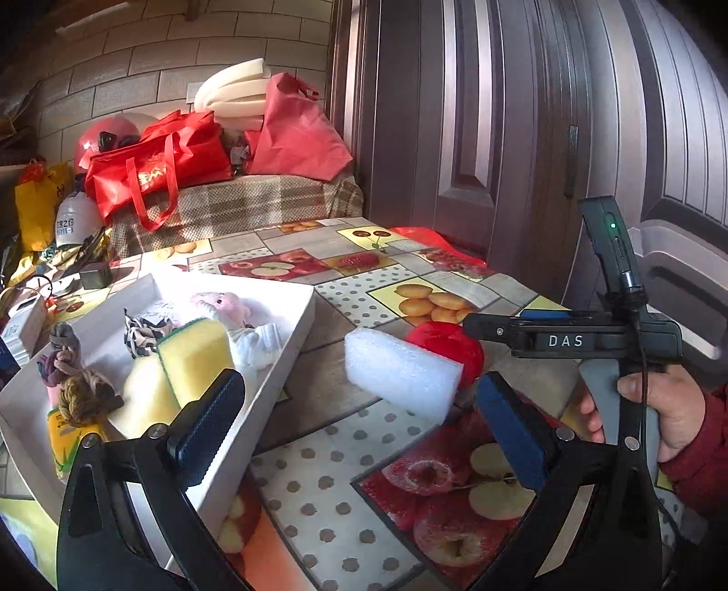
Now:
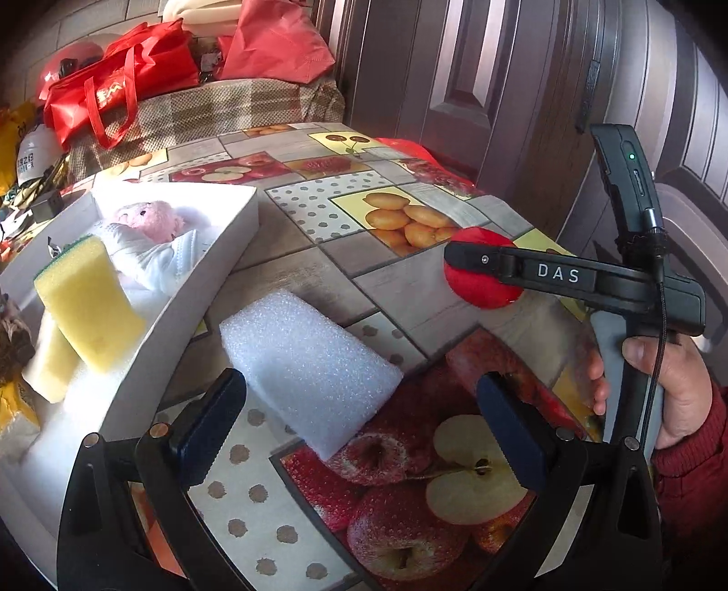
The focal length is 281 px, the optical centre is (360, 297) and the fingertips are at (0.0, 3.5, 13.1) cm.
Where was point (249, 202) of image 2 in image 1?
[311, 297]
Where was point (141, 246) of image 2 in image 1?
[231, 329]
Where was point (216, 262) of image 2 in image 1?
[294, 344]
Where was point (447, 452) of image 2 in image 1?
[481, 468]
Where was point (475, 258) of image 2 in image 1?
[490, 329]
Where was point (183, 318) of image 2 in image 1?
[274, 386]
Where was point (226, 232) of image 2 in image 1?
[301, 320]
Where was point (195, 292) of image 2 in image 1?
[283, 366]
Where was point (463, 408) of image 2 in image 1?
[489, 439]
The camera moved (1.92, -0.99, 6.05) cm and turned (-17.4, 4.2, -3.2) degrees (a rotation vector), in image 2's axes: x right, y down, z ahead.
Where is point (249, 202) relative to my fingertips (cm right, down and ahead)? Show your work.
In image 1: (311, 297)
Lens distortion: too large to triangulate
Depth ≈ 19.4 cm
Right of the camera ≈ -8.5 cm
Down from the camera ≈ -7.3 cm
Offset = (right, down, depth) - fingertips = (-8.5, -7.3, 19.4) - (0.0, 3.5, 13.1) = (-8.5, -10.8, 6.3) cm
Between the fingers? no
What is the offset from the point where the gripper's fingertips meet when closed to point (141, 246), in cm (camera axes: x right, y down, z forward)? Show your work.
In image 1: (231, 329)
Lens distortion: too large to triangulate
Depth ≈ 13.4 cm
Right of the camera ≈ -13.7 cm
Down from the camera ≈ -3.2 cm
Offset = (right, down, depth) - fingertips = (-13.7, -3.2, 13.4) - (0.0, 3.5, 13.1) = (-13.7, -6.7, 0.3) cm
Between the fingers? no
